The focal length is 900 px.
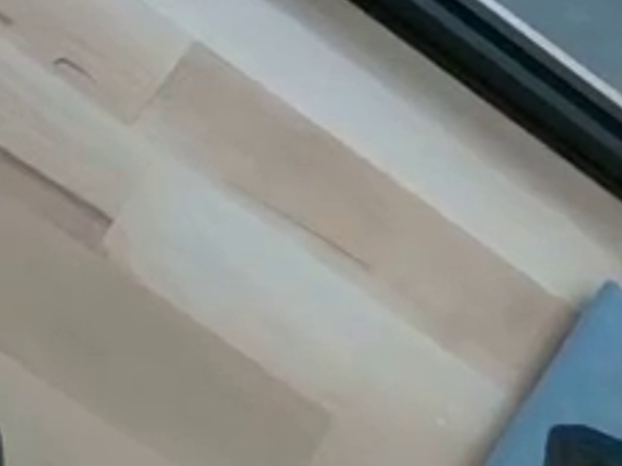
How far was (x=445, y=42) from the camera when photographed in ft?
1.156

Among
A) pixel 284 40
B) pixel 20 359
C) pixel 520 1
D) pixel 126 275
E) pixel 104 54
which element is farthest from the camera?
pixel 520 1

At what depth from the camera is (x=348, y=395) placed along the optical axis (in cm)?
30.5

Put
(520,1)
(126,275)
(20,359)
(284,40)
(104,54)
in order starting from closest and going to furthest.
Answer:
(20,359) → (126,275) → (104,54) → (284,40) → (520,1)

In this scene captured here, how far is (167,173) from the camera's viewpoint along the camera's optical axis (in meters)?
0.308

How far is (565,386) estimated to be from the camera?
0.324m

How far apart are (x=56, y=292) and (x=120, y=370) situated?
0.032 m

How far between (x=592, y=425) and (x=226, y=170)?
15.5cm

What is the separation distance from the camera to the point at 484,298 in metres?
0.335

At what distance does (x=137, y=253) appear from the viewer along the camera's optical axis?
29.5 cm

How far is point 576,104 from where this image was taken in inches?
14.18

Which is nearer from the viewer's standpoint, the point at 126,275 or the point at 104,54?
the point at 126,275

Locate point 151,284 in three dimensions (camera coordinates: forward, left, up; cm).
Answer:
(29.4, 5.3, -1.7)

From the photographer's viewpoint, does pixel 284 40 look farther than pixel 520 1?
No

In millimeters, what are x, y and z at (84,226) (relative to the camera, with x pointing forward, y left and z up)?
(292, 74, 2)

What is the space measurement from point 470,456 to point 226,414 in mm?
88

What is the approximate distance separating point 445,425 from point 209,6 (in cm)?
17.1

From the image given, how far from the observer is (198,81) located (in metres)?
0.323

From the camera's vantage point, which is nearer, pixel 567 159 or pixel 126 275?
pixel 126 275

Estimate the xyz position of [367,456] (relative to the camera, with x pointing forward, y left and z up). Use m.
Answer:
(0.301, -0.019, -0.075)

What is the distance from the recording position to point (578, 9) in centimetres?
155.6

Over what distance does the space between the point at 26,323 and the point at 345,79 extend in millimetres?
149
